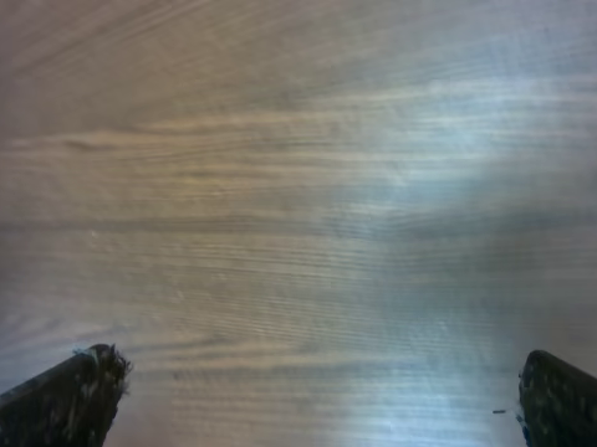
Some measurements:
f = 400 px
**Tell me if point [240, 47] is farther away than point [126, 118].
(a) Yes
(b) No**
b

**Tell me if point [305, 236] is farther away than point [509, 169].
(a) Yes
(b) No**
a

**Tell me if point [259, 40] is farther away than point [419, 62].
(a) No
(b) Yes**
b

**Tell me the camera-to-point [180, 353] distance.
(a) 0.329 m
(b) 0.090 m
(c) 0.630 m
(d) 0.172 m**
a

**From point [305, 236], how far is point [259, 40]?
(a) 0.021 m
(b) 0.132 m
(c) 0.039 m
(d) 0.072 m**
b

